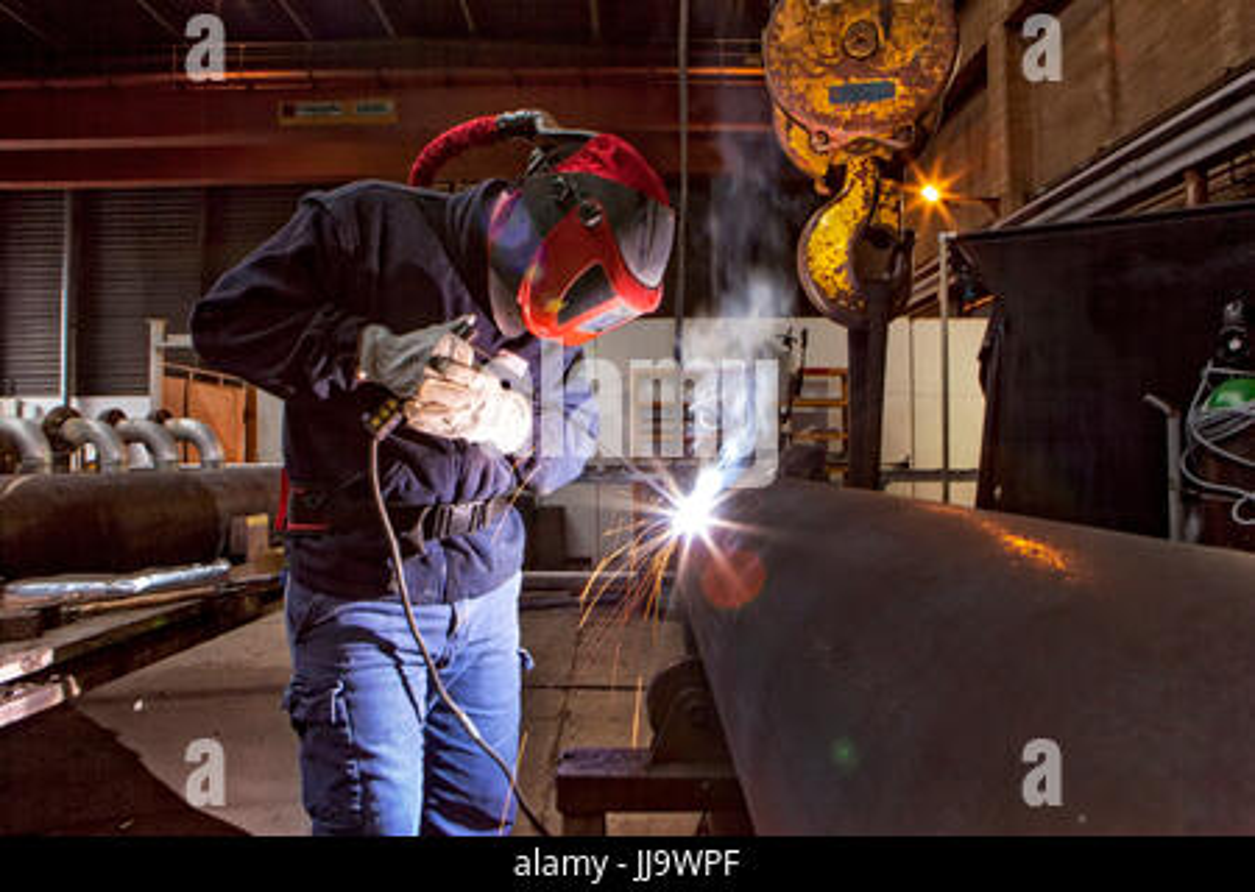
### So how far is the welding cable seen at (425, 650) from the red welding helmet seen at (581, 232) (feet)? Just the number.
2.2

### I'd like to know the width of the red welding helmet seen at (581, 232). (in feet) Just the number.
1.0

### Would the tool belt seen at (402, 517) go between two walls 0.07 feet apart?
no

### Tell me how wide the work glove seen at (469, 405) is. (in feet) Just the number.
0.4

